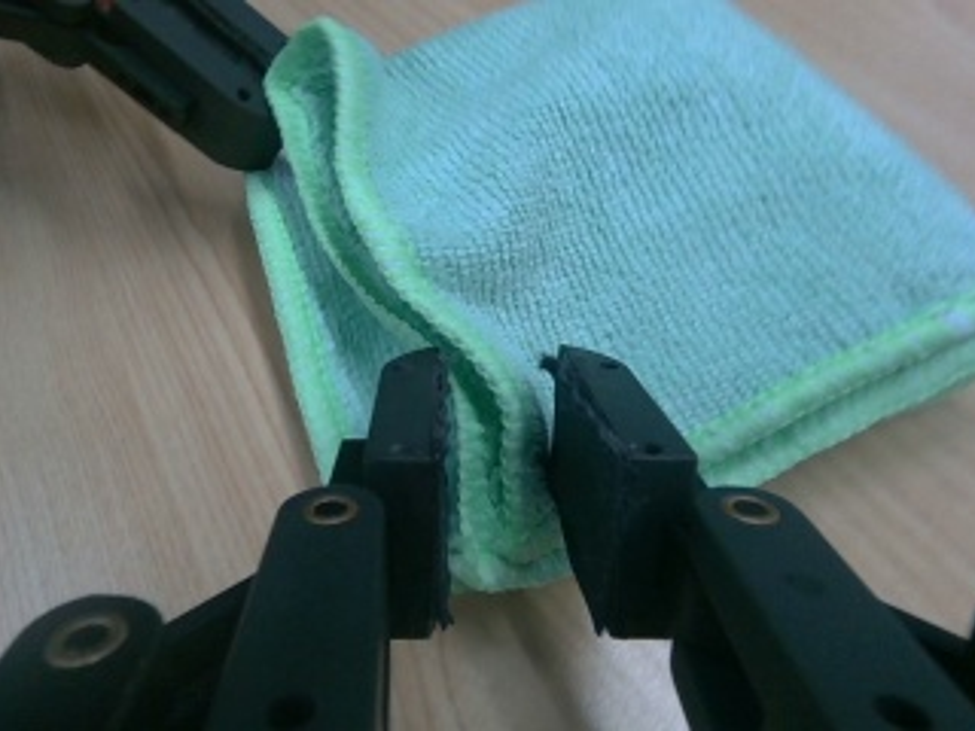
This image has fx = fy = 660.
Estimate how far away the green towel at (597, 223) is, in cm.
12.6
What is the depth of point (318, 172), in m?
0.12
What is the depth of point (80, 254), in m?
0.17
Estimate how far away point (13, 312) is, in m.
0.16
